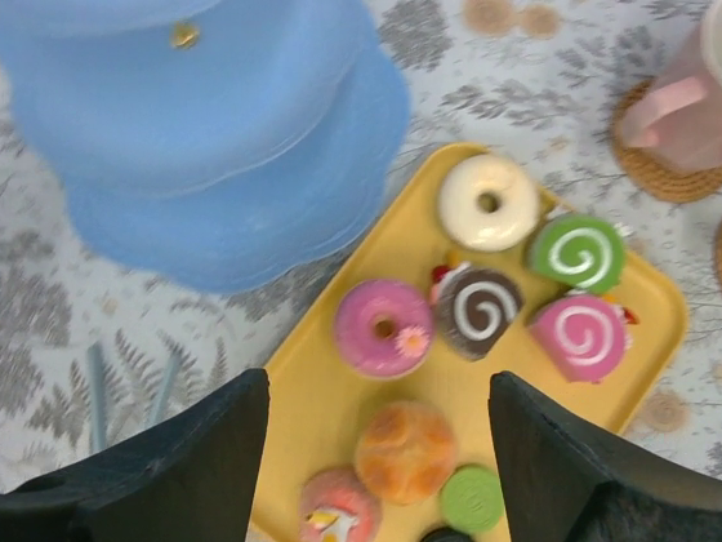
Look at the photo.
Query: Two claims: the pink iced doughnut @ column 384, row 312 is to the left of the pink sprinkled pastry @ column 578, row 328, or the pink iced doughnut is to the right of the pink sprinkled pastry, from the camera's view. Which direction appears in the false claim: left or right?
Result: Right
Query: When shrinking the frame from the right edge only, which survives the crop longest, the pink sprinkled pastry or the pink iced doughnut?
Result: The pink iced doughnut
Query: Want the green cookie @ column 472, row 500 closer to the image centre? Push it from which side, left or right?
Result: Right
